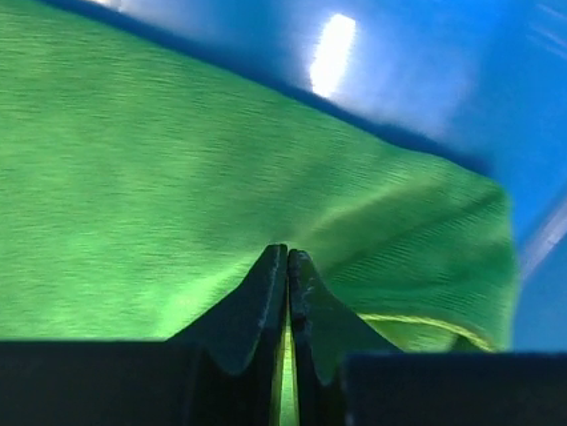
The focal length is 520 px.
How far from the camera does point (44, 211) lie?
155 millimetres

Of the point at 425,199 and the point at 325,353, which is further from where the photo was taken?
the point at 425,199

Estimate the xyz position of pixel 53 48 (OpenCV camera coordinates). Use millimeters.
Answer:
(-58, -42, 130)

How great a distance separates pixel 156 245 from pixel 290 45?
0.073 metres

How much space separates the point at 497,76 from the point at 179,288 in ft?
0.390

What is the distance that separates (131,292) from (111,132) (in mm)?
57

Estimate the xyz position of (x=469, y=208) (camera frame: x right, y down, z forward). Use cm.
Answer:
(6.0, -0.2, 16.5)

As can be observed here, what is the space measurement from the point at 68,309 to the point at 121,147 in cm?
6.5

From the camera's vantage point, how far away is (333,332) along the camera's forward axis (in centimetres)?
8.5

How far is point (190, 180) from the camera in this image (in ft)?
0.497

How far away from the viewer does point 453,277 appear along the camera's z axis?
0.158 meters

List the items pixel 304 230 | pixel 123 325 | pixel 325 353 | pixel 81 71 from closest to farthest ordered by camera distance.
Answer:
pixel 325 353, pixel 81 71, pixel 304 230, pixel 123 325

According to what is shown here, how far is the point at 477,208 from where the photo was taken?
0.545ft

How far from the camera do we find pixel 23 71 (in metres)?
0.132

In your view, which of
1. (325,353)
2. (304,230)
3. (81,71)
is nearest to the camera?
(325,353)

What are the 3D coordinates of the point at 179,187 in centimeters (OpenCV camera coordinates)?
(-3.0, -0.8, 15.2)

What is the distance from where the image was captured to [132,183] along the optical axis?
151mm

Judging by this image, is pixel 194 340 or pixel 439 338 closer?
pixel 194 340

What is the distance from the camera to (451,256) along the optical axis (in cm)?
16.1

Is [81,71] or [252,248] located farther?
[252,248]

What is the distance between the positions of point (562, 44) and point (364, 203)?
0.241 feet

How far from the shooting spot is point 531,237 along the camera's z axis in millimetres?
186

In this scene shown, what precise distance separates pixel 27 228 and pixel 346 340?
4.57 inches
